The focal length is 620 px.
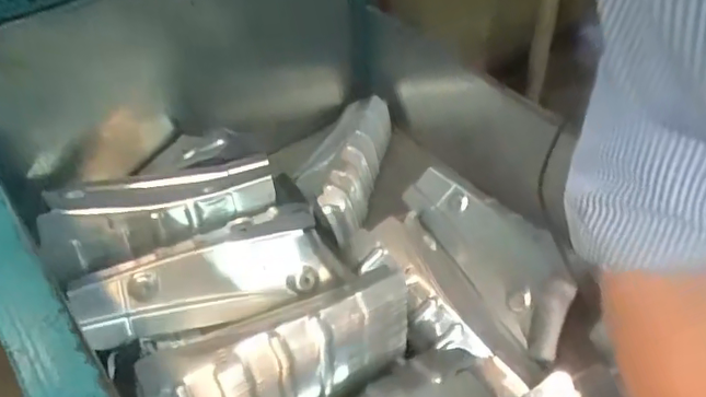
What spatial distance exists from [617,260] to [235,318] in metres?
0.503

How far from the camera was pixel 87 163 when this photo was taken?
0.871 metres

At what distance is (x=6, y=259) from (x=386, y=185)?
68.6 cm

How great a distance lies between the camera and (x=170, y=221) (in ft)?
2.509

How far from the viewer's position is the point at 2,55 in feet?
2.378

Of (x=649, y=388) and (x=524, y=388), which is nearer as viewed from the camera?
(x=649, y=388)

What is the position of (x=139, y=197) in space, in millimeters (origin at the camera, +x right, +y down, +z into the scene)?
(-275, -1, 797)

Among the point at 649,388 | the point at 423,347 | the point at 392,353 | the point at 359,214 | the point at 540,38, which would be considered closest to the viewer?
the point at 649,388

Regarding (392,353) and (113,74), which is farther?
(113,74)

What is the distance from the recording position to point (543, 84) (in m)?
1.719

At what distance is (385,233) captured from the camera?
827 millimetres

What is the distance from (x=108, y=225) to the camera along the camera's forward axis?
74.3 centimetres

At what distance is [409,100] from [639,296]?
2.505 feet

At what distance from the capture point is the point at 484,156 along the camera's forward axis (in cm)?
104.3

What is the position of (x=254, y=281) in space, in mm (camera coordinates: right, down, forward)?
(-116, 98, 725)

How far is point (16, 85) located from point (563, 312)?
2.392 ft

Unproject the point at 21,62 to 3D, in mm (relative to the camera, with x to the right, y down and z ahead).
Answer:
(-394, -161, 742)

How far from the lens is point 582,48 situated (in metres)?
1.747

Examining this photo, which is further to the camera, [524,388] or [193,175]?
[193,175]

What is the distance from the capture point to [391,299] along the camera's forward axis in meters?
0.658

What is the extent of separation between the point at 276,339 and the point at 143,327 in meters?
0.178

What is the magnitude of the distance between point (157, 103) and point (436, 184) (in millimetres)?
421

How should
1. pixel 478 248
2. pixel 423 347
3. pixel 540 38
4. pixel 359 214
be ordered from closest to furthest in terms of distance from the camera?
1. pixel 423 347
2. pixel 478 248
3. pixel 359 214
4. pixel 540 38
